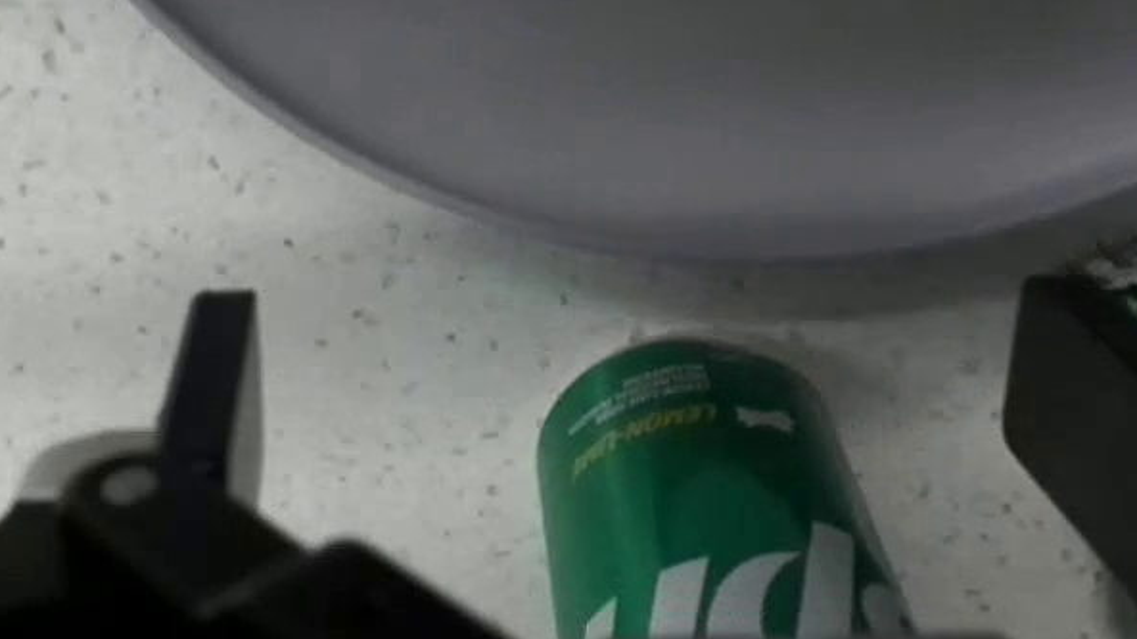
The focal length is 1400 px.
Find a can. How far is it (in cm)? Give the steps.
Position in the image: (706, 520)
Endpoints: (543, 508), (854, 480)
Size in the image = √((854 - 543)² + (508 - 480)²) = 312 px
Actual size ≈ 5.3 cm
Distance = focal length × actual size / size in the image = 1400 × 5.3 / 312 = 23.8 cm
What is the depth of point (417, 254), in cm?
26.0
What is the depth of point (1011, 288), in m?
0.262
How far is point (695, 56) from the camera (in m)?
0.235
